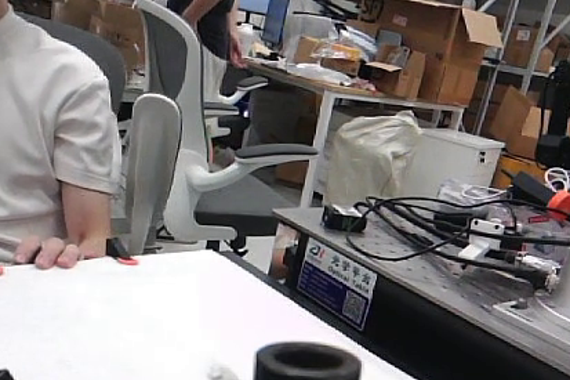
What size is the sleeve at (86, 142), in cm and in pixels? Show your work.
Real size: about 13.9 cm
Opposite edges: (84, 186), (91, 80)
Apparent size = sqrt((91 - 84)^2 + (186 - 80)^2) = 106 px
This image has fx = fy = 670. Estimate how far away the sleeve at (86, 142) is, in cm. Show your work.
Distance from the camera = focal length * real size / apparent size = 670 * 13.9 / 106 = 87.9 cm
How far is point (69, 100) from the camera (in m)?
0.879
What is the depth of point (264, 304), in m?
0.699
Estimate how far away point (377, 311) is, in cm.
71.7
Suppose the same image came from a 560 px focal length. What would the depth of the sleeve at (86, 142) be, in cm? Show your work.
Distance from the camera = focal length * real size / apparent size = 560 * 13.9 / 106 = 73.4 cm
